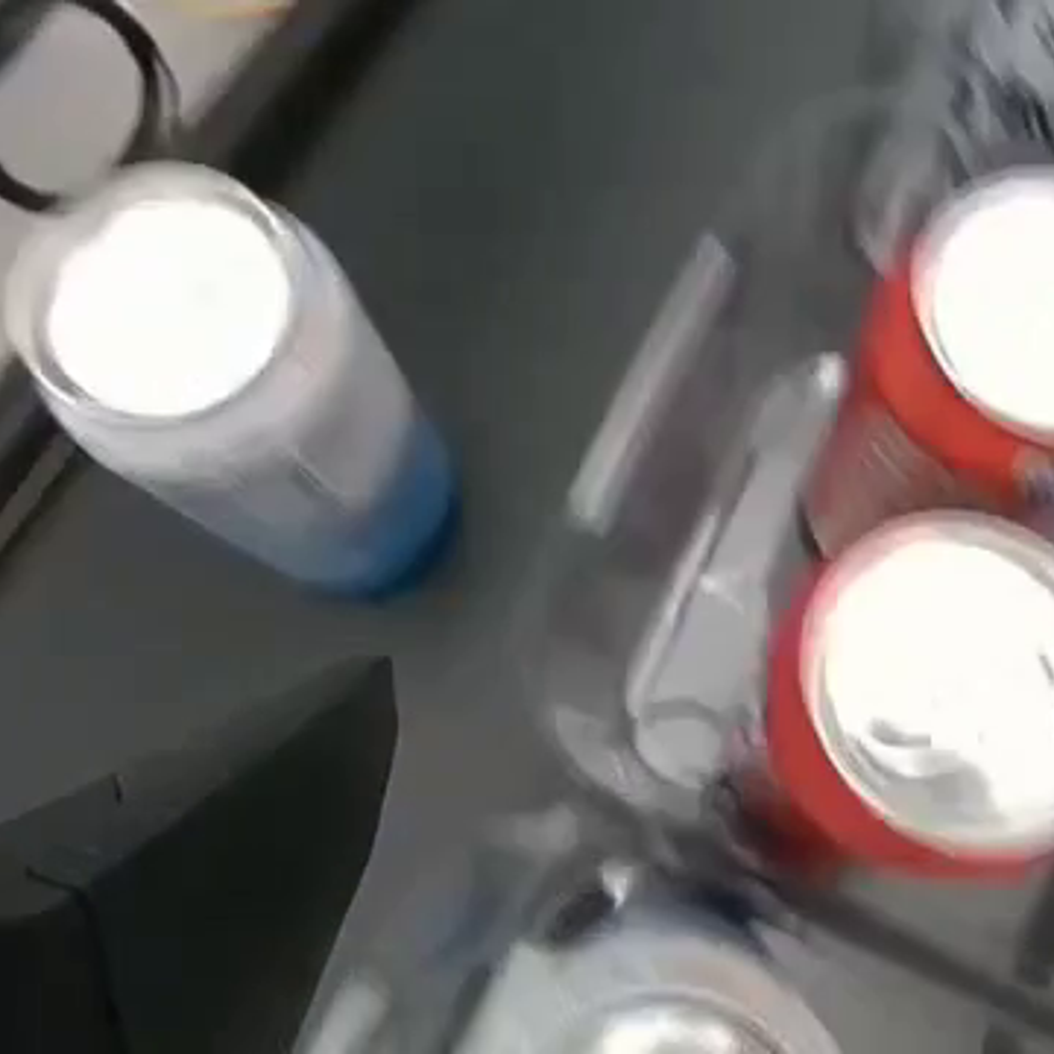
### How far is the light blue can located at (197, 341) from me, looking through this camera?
~17.8 cm.

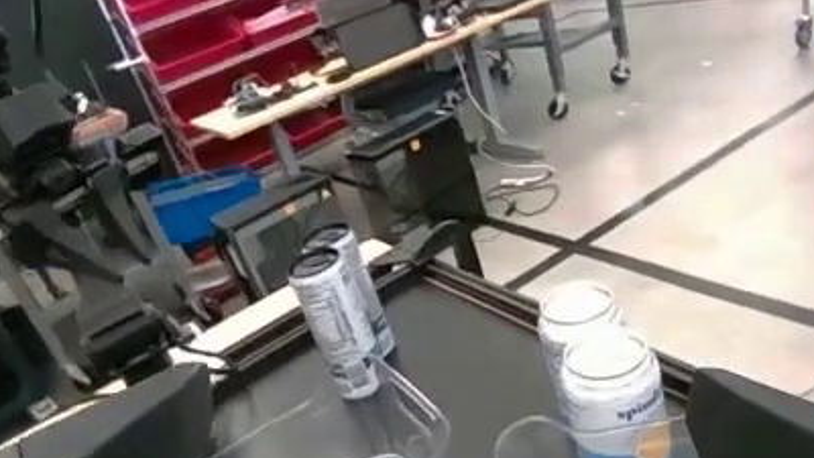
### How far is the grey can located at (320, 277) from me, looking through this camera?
~62.1 cm.

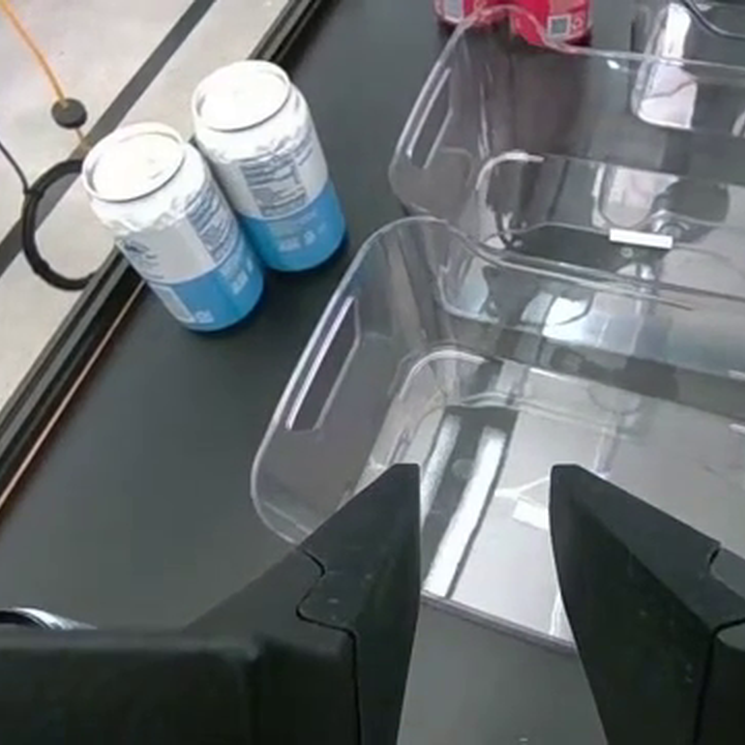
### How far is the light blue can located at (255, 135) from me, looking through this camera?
~35.5 cm.

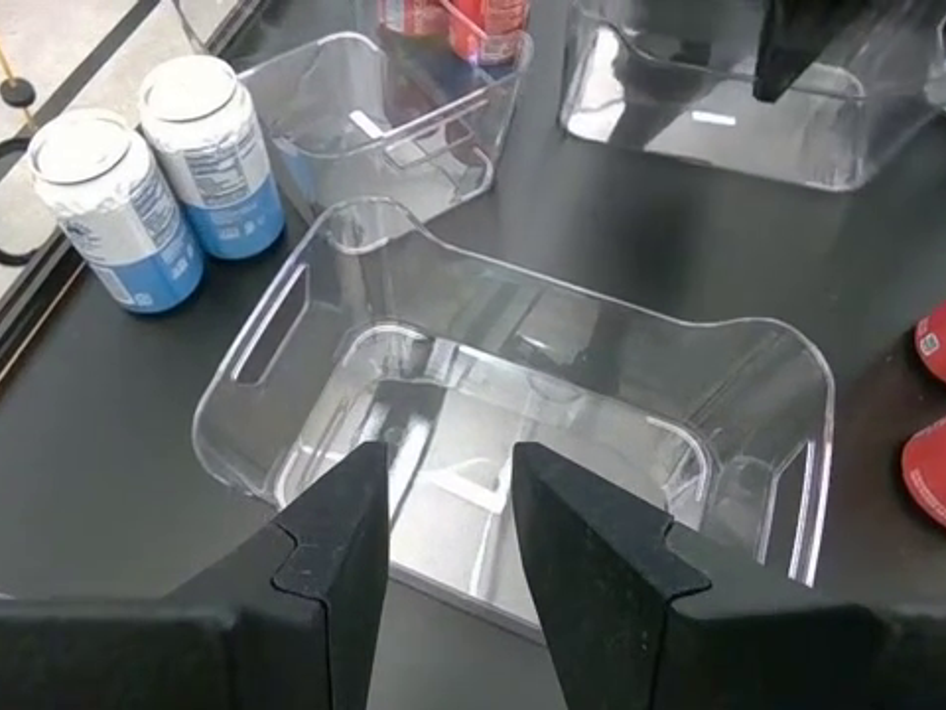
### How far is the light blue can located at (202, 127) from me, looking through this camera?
~35.3 cm.

